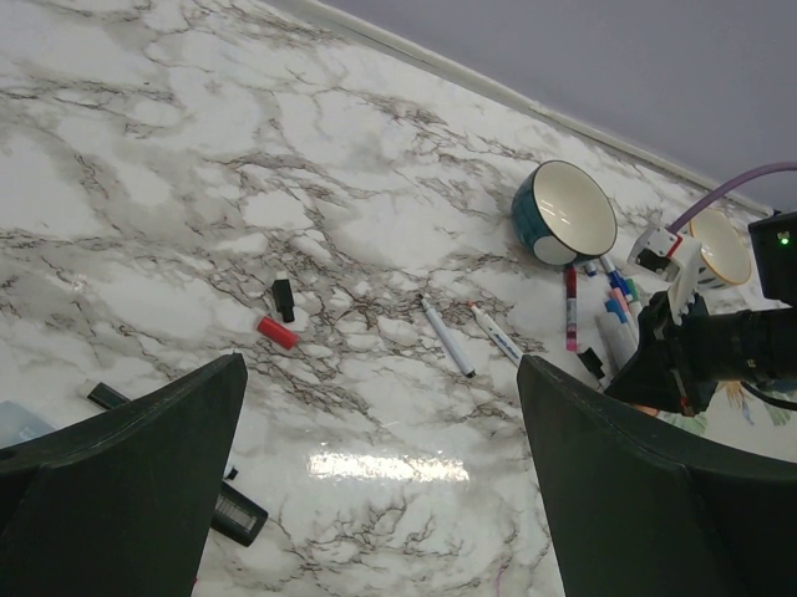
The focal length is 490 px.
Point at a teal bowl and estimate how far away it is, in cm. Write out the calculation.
Position in the image: (563, 214)
Endpoints: (525, 180), (600, 254)
Size in the image = sqrt((600 - 525)^2 + (254 - 180)^2) = 105 px
Physical size: about 10.6 cm
Depth = focal length * physical size / size in the image = 490 * 10.6 / 105 = 49.5 cm
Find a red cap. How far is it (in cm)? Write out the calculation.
Position in the image: (269, 328)
Endpoints: (261, 322), (294, 344)
Size in the image = sqrt((294 - 261)^2 + (344 - 322)^2) = 40 px
Physical size: about 3.0 cm
Depth = focal length * physical size / size in the image = 490 * 3.0 / 40 = 36.8 cm
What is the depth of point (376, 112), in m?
0.515
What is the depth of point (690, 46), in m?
0.587
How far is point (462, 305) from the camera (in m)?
0.468
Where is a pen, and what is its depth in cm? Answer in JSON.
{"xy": [432, 316], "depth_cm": 44.0}
